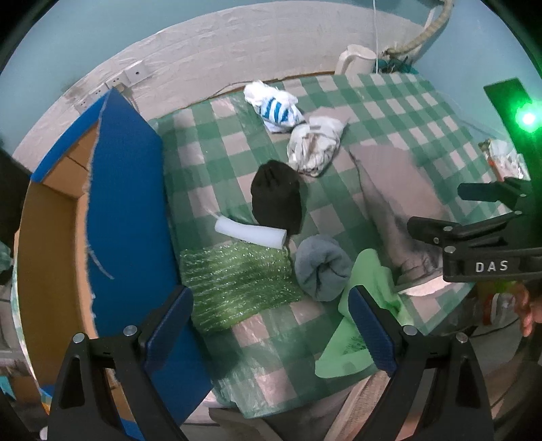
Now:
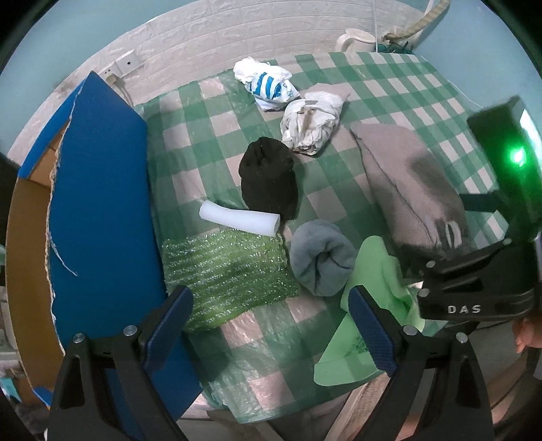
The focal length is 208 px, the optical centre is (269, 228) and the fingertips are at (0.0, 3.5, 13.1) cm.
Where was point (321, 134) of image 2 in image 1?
[323, 157]
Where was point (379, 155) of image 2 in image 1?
[374, 175]
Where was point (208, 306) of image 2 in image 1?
[223, 309]
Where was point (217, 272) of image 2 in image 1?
[231, 279]
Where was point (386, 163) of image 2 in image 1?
[381, 183]
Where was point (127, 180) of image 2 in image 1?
[148, 193]
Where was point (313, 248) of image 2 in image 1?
[315, 259]
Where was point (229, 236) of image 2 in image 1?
[241, 248]
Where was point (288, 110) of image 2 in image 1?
[294, 134]
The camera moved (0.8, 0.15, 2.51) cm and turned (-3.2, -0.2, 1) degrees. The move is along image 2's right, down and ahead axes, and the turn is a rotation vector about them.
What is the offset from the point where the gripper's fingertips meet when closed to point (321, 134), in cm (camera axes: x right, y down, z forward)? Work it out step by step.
Match in image 1: (323, 157)
Lens distortion: small
Corrected for the turn = (323, 157) rotated by (3.2, 0.2, -1) degrees = (324, 143)
Disparity in y = 143 - 134 = 9 px, too small to triangulate
Estimated depth: about 18.1 cm
Right of the camera: about 5.0 cm
Down from the camera: about -9.0 cm
Offset = (right, down, depth) - fingertips = (5.0, -9.0, 18.1) - (0.0, 3.5, 13.1) = (5.0, -12.5, 5.0) cm
Between the fingers? no
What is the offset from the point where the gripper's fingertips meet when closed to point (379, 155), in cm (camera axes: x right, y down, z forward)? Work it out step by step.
Match in image 1: (374, 175)
Lens distortion: too large to triangulate
Estimated depth: about 19.3 cm
Right of the camera: about 11.9 cm
Down from the camera: about -7.9 cm
Offset = (right, down, depth) - fingertips = (11.9, -7.9, 19.3) - (0.0, 3.5, 13.1) = (11.9, -11.4, 6.2) cm
Between the fingers? no
